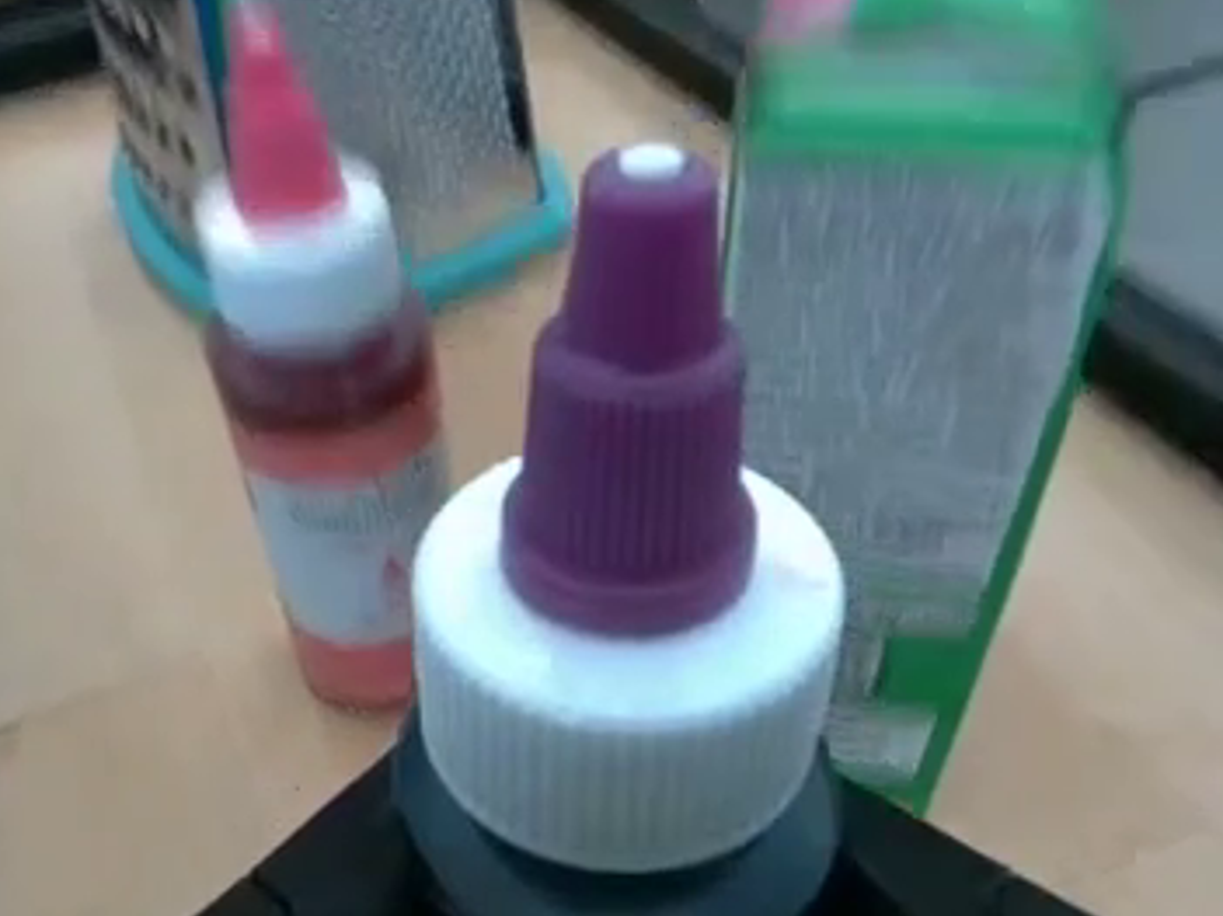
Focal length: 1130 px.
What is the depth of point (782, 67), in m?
0.107
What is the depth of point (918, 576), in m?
0.142
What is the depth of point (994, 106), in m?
0.101
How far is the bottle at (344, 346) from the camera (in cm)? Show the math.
True span ≈ 3.1 cm
Endpoints: (218, 384), (426, 322)
Apparent span = √((426 - 218)² + (384 - 322)²) = 217 px
Depth = focal length × true span / apparent span = 1130 × 3.1 / 217 = 16.1 cm
